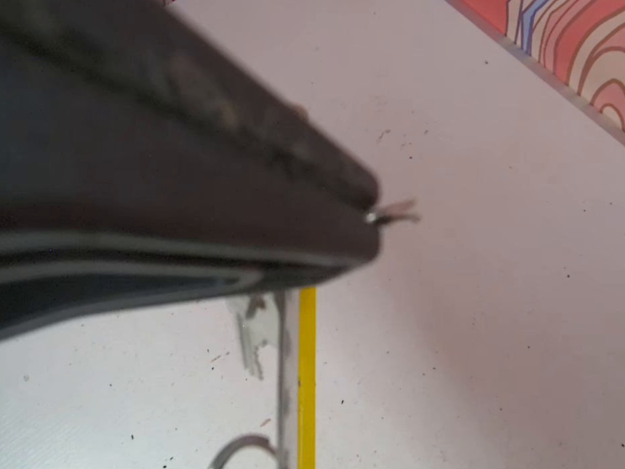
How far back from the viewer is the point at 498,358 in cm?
41.8

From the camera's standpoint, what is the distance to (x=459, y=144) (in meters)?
0.53

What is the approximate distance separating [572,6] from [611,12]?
0.139 ft

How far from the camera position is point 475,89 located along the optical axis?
56.8 centimetres

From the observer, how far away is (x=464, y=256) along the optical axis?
0.46m

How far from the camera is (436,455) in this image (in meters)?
0.37

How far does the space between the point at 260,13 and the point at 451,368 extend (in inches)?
18.16

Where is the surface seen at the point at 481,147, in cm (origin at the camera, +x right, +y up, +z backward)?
(18.5, 8.8, -52.8)

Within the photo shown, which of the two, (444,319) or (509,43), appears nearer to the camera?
(444,319)

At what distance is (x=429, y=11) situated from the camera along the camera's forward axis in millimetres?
623

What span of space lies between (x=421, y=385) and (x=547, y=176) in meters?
0.27

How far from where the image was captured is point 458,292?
44.4cm

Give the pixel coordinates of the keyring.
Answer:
(291, 371)

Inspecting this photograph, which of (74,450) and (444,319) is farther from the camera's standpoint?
(444,319)

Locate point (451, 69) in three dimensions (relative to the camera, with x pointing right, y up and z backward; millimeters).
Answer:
(165, 183, -579)

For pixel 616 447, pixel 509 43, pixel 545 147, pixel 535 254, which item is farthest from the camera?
pixel 509 43

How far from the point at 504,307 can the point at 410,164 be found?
17.2 cm

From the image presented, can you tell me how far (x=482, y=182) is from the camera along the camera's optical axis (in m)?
0.51
